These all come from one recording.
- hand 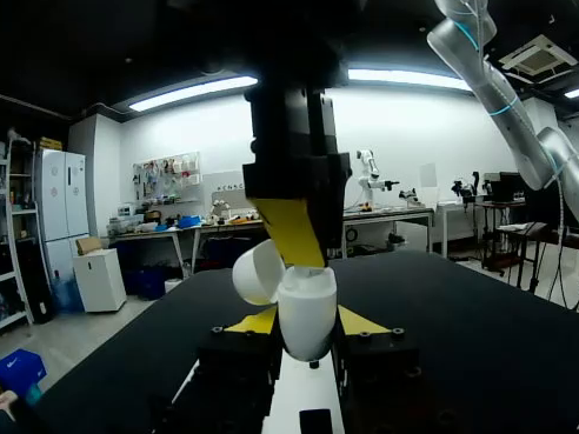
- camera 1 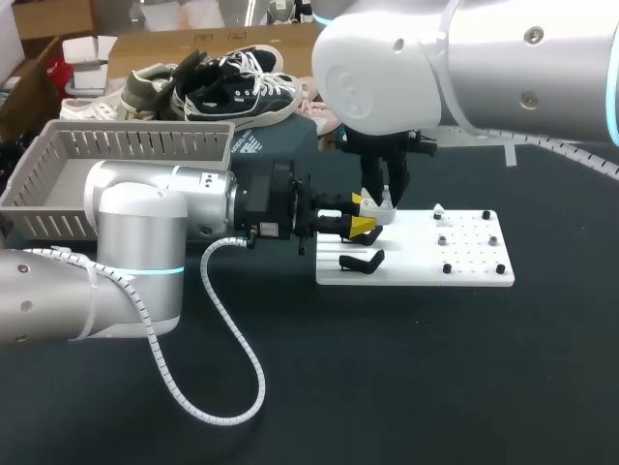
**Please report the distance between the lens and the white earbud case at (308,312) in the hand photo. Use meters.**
~0.09 metres

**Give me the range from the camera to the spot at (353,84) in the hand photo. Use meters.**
~2.99 metres

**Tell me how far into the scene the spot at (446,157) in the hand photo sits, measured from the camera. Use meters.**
~2.92 metres

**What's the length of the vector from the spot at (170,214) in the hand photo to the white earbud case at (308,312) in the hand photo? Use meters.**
~3.50 metres

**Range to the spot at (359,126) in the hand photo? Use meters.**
~2.99 metres

